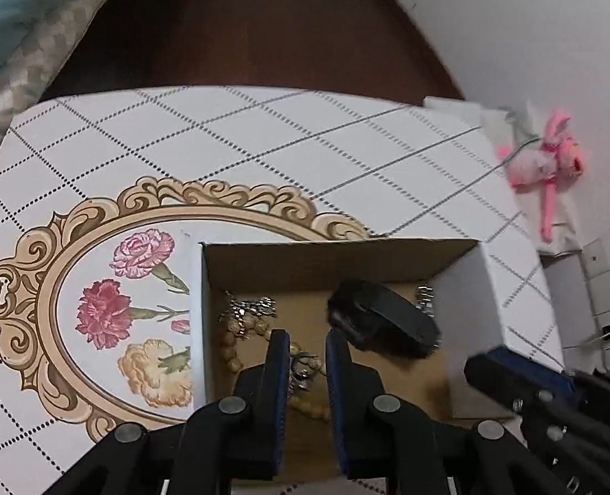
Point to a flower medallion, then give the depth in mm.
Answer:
(118, 311), 204 mm

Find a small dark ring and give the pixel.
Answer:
(302,368)

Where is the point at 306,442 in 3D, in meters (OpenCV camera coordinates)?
(0.001, 0.126, 0.193)

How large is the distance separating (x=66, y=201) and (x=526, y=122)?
97.7cm

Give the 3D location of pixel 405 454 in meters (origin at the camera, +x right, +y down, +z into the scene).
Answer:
(0.021, 0.044, 0.060)

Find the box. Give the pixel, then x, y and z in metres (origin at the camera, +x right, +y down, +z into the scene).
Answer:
(196, 317), at (-0.050, 0.032, 0.148)

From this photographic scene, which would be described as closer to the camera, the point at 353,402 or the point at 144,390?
the point at 353,402

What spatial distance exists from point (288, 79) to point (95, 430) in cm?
106.1

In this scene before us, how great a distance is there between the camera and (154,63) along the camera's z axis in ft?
3.019

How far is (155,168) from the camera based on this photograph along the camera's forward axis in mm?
255

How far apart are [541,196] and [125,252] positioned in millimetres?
860

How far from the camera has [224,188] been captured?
260mm

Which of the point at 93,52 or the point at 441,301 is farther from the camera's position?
the point at 93,52

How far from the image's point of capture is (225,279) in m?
0.204

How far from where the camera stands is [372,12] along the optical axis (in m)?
1.363

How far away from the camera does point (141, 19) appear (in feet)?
3.349

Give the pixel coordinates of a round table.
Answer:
(245, 134)

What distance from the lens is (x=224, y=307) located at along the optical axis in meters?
0.218

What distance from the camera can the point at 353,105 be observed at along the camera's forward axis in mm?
333

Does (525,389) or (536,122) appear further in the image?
(536,122)

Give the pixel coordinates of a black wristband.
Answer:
(385, 323)

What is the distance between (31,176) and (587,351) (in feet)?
3.495
